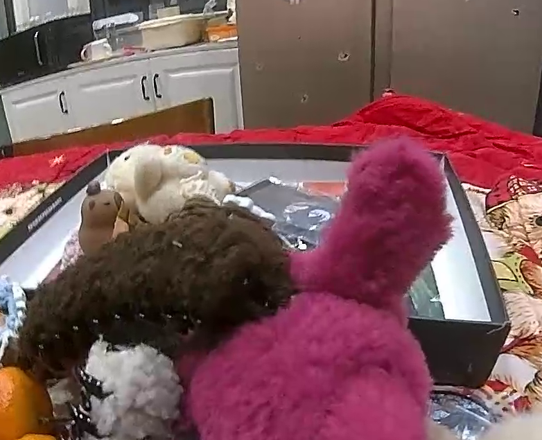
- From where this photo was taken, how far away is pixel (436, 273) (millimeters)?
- approximately 238 mm
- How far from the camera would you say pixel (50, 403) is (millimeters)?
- approximately 158 mm
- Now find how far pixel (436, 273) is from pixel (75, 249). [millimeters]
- approximately 233 mm
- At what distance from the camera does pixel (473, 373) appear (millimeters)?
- approximately 166 mm
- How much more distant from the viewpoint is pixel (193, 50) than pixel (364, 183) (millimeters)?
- approximately 1526 mm
